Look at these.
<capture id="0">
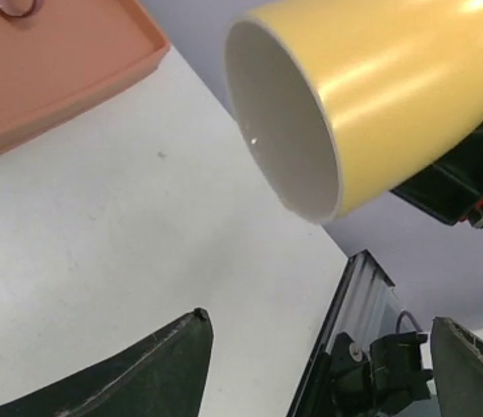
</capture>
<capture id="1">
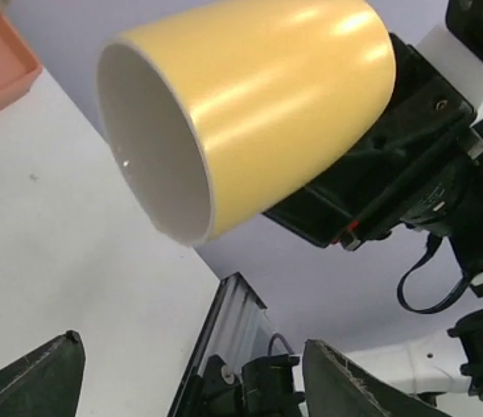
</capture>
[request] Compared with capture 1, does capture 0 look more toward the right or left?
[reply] Left.
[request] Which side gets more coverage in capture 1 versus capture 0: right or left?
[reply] Right.
